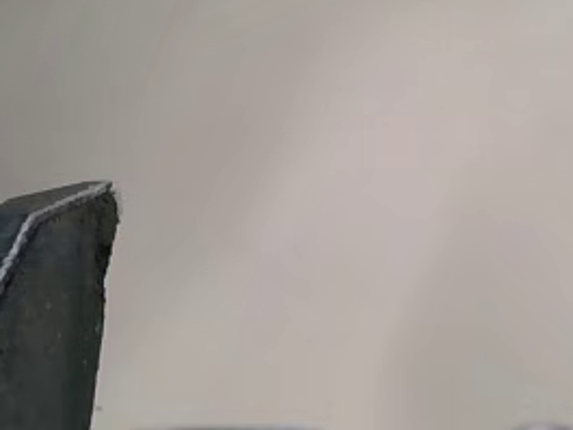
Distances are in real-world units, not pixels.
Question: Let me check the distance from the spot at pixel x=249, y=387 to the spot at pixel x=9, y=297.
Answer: 0.141 m

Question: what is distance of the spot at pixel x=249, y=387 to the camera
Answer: 0.206 m

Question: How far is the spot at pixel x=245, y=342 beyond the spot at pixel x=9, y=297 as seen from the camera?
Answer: 0.140 m

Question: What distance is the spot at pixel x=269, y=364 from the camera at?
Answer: 0.208 m

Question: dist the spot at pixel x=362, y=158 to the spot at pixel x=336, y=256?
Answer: 0.028 m

